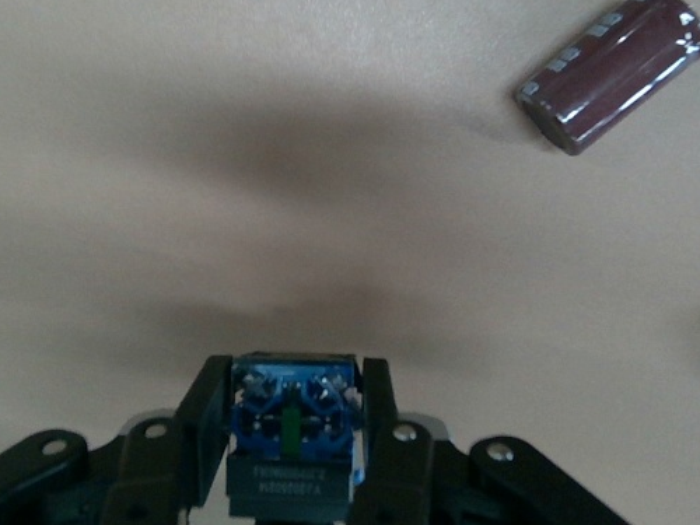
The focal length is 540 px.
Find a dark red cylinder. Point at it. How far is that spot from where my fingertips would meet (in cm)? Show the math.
Where the fingertips would meet: at (299, 389), depth ≈ 16.4 cm
Dark red cylinder: at (641, 44), depth ≈ 16.6 cm
Forward = object depth - fingertip depth = 16.6 - 16.4 = 0.2 cm
Right of the fingertips ≈ 10.6 cm
Down from the fingertips ≈ -10.6 cm
Total distance = √(forward² + right² + down²) = √(0.2² + 10.6² + (-10.6)²) = 15.0 cm
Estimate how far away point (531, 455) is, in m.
0.107
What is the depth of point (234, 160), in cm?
20.2
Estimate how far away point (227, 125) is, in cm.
19.9
